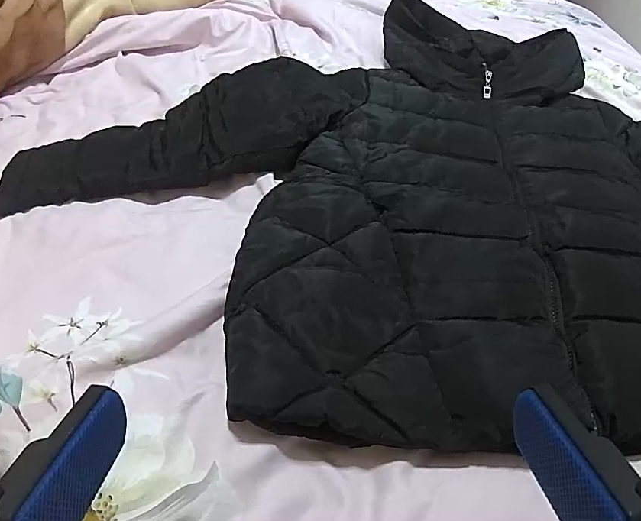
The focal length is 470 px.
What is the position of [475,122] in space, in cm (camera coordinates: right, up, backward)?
(19.5, 17.2, -55.1)

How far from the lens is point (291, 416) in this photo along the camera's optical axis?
0.887ft

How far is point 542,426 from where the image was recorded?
95 millimetres

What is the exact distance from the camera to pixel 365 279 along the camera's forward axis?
354mm

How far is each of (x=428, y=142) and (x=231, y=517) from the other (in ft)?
1.40

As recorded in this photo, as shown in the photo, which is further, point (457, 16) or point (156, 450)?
point (457, 16)

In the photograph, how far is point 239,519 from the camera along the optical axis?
0.809 feet

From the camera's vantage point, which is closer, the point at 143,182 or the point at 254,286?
the point at 254,286

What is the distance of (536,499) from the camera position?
251 millimetres

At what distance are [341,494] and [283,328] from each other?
0.381 feet

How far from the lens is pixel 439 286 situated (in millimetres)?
354

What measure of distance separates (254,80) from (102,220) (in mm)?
242

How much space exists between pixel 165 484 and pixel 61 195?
0.36 m

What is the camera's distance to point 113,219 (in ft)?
1.48

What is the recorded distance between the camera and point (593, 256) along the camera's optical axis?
37.1 centimetres

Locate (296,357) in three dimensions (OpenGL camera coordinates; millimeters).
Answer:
(-15, -62, -296)

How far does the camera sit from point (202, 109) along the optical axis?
1.707ft

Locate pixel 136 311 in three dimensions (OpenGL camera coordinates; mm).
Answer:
(-147, -41, -356)

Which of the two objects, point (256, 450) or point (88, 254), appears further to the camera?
point (88, 254)

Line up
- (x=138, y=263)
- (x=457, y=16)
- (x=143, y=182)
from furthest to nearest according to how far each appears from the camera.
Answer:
(x=457, y=16), (x=143, y=182), (x=138, y=263)

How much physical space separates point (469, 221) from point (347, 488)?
249 mm

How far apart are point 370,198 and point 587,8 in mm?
2616

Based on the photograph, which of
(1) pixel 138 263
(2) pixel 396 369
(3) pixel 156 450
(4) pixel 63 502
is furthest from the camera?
(1) pixel 138 263
